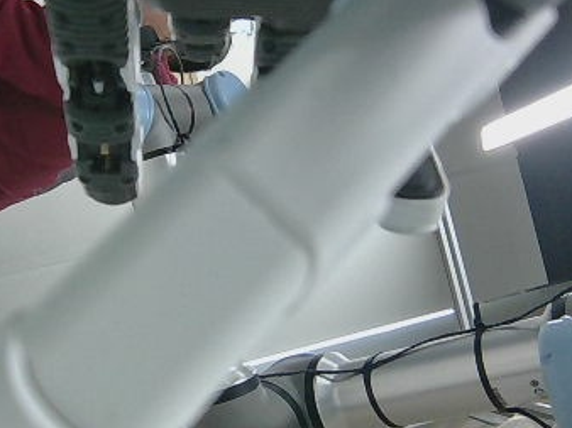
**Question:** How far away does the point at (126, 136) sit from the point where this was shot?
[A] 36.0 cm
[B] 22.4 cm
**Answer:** B

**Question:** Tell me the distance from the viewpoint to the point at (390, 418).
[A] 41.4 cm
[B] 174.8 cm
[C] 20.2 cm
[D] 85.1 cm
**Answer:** D

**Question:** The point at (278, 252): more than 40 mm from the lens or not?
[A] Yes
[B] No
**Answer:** A

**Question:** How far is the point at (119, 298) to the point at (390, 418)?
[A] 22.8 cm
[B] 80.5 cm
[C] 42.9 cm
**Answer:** B

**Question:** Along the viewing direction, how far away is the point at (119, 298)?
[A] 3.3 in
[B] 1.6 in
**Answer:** A

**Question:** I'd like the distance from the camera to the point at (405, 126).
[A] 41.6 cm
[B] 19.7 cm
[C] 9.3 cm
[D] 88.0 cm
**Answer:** C

